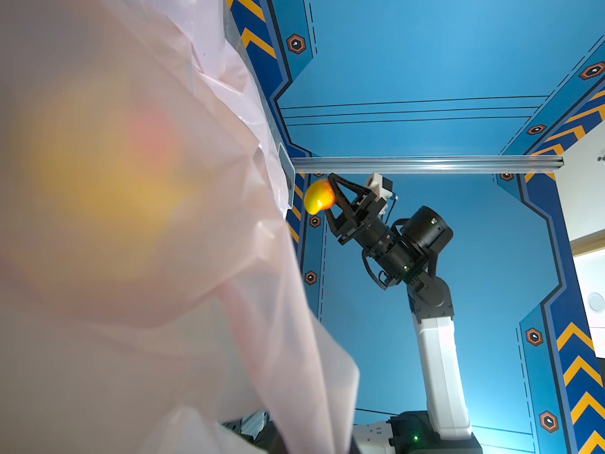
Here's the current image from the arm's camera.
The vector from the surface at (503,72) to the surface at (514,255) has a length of 51.9 cm.
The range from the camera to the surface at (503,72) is 57.7 cm.
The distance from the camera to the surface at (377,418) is 73.8 cm.
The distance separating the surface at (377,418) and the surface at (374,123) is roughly 82.9 cm.
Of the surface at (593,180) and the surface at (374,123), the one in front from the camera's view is the surface at (374,123).
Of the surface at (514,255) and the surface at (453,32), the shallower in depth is the surface at (453,32).
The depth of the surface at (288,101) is 75.0 cm.
